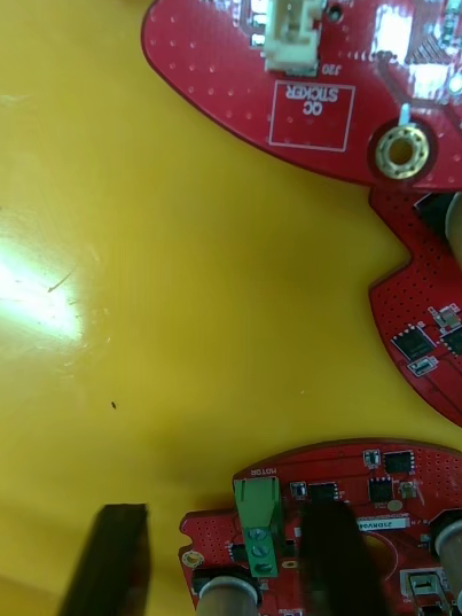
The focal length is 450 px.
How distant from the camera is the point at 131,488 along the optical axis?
0.115m

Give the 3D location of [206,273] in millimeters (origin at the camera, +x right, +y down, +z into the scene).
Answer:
(-4, -6, 83)

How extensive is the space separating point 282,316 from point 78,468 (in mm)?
66

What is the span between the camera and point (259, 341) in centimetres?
9.0

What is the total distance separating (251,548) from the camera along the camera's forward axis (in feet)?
0.322

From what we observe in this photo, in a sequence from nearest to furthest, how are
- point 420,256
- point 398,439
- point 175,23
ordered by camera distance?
point 175,23 → point 420,256 → point 398,439

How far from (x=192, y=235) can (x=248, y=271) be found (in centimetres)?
1.2

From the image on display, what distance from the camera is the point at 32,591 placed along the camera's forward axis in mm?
141

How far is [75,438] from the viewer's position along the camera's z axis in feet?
0.351

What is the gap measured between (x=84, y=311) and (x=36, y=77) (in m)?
0.042

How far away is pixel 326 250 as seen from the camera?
0.080 m

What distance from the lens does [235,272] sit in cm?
8.3

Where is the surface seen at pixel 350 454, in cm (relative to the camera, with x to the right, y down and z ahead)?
(2.7, 3.4, 10.4)

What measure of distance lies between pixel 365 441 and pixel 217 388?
36mm

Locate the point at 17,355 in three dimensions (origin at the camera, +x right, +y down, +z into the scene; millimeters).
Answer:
(-45, 10, 95)

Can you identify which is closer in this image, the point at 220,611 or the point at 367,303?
the point at 367,303

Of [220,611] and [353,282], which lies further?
[220,611]

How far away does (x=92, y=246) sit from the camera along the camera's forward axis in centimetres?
8.1

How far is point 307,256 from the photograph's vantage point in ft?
0.265

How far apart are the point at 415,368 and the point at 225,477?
53 millimetres

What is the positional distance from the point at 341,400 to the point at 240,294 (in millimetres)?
34

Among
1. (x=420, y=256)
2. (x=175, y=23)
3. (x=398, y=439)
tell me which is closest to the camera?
(x=175, y=23)

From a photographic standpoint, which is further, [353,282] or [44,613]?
[44,613]
